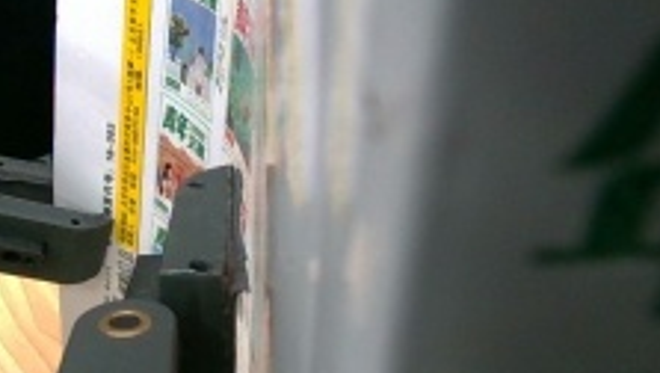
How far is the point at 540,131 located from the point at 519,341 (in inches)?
0.60

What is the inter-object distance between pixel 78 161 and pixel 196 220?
104 millimetres

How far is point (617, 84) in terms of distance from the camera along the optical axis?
41 mm

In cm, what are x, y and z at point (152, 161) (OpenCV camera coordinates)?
(-5.1, -0.7, 17.9)

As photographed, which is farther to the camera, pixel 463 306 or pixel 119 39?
pixel 119 39

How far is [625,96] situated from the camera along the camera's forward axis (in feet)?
0.136

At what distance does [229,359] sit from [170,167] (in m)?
0.095

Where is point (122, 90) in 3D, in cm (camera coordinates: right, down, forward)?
(-5.9, -2.7, 17.6)

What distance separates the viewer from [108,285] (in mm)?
208

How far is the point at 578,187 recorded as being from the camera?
0.043 m

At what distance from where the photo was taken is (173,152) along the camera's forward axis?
0.570 ft

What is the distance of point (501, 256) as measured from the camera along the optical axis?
0.045m

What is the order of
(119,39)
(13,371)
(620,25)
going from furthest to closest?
(13,371) > (119,39) > (620,25)

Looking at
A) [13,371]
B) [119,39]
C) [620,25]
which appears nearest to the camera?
[620,25]

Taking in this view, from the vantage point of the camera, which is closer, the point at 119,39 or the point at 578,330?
the point at 578,330

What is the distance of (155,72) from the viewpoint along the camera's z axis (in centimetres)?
16.9

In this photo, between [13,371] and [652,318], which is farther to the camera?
[13,371]

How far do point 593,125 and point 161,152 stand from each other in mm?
148

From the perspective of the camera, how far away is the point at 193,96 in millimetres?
163

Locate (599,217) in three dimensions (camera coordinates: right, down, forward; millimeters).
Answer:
(17, 2, 44)

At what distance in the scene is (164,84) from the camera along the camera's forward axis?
0.168 metres

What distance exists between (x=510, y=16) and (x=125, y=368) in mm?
56
